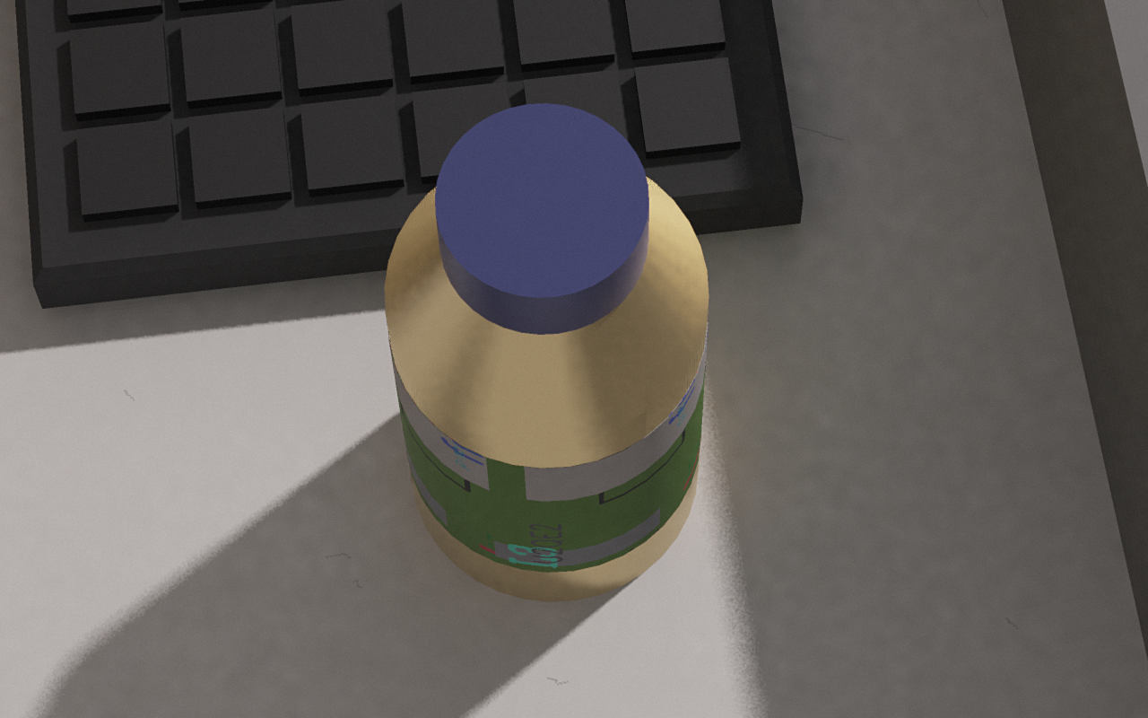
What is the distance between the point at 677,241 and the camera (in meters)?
0.511

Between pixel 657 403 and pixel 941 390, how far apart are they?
0.299ft

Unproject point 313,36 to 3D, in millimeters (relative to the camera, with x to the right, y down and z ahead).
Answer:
(-44, -55, 596)

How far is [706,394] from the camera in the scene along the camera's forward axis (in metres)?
0.588

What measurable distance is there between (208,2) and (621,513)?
0.408ft

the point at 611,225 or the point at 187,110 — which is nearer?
the point at 611,225

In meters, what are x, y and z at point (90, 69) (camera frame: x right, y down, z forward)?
(-0.082, -0.049, 0.594)

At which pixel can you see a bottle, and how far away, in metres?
(549,356), 0.497 metres

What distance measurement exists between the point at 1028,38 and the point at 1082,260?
4.4 cm

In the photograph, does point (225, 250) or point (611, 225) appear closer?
point (611, 225)

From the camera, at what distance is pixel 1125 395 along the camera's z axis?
557 mm

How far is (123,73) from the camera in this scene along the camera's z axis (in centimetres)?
59.3

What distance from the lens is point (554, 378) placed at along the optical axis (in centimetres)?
50.0

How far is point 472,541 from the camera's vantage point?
0.557 m

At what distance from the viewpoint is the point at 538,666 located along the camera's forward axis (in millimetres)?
570

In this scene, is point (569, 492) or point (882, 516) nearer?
point (569, 492)

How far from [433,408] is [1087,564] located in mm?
125

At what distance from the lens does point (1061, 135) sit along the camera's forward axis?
0.579m
